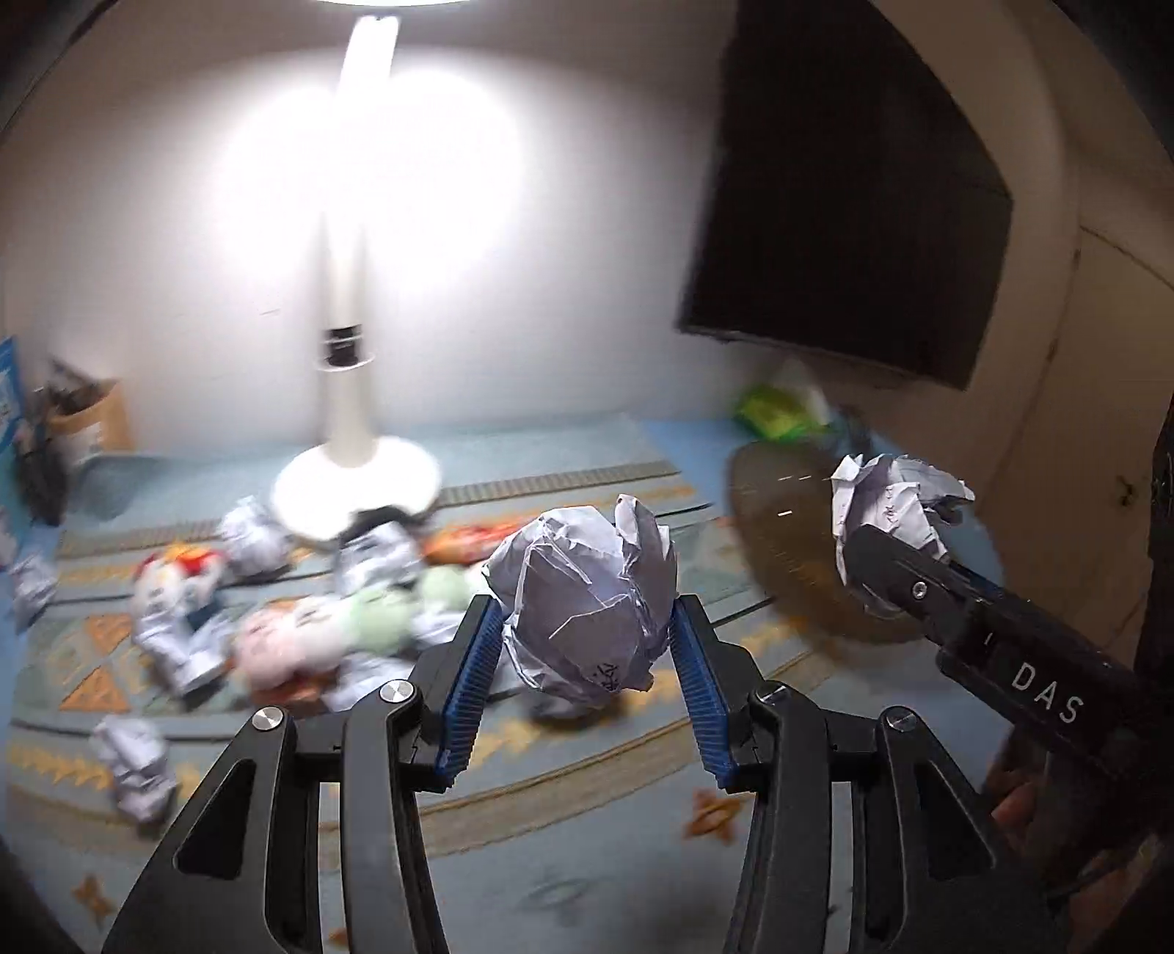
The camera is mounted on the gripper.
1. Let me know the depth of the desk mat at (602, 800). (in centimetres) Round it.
Somewhere near 20 centimetres.
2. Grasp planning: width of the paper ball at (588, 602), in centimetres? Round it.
Approximately 5 centimetres.
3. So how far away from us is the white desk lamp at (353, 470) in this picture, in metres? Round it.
Depth: 0.38 metres.
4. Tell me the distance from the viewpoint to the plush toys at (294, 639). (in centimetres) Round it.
It's 20 centimetres away.
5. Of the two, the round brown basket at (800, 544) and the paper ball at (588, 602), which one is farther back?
The round brown basket is the more distant one.
